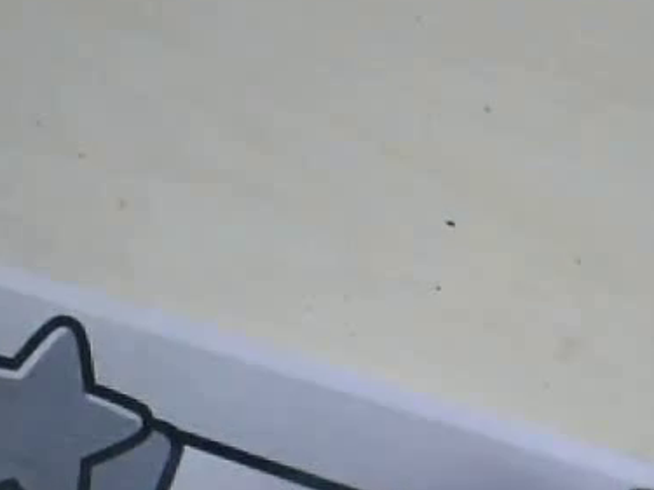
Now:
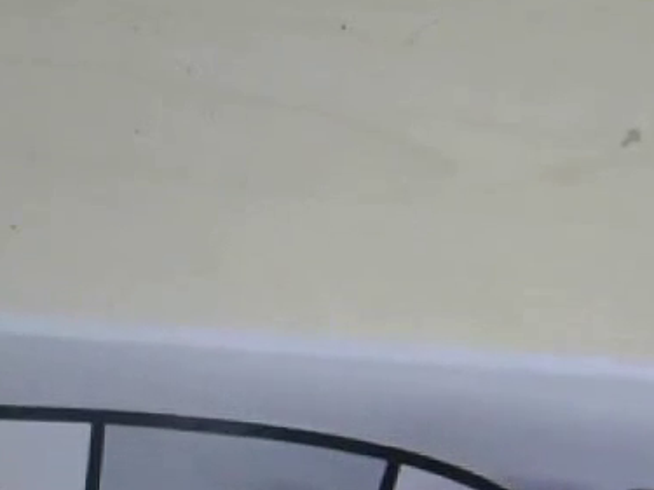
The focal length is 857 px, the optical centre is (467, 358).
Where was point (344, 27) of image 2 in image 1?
out of view
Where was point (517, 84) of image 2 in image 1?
out of view
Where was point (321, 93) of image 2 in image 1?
out of view
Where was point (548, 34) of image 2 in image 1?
out of view
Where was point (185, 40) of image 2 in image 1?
out of view
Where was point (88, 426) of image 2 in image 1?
out of view
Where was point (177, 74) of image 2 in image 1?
out of view
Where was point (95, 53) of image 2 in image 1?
out of view
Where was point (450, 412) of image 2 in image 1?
out of view
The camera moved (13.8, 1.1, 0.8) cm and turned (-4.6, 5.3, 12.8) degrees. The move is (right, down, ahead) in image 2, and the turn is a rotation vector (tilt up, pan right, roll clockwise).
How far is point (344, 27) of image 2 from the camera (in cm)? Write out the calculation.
In image 1: out of view, so can't triangulate
Estimated depth ≈ 15.5 cm
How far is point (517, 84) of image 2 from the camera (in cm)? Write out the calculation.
In image 1: out of view, so can't triangulate
Estimated depth ≈ 15.3 cm
